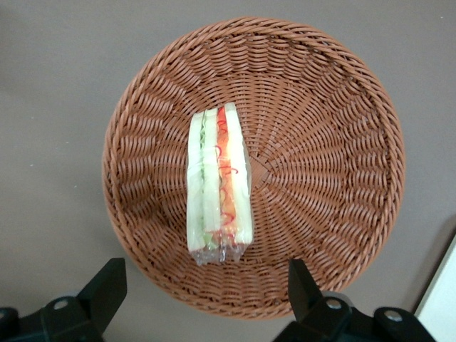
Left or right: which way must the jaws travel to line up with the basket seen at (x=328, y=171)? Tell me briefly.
Right for the basket.
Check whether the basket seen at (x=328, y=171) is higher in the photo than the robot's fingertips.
Yes.
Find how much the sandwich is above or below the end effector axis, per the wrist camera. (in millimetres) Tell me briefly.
Jog 34 millimeters up.
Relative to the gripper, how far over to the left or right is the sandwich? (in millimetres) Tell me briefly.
Best guess: 3 millimeters to the right.
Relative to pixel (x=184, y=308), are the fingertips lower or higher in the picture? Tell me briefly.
In the picture, the fingertips appear higher than pixel (x=184, y=308).
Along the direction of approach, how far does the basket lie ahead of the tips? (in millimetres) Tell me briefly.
149 millimeters ahead.
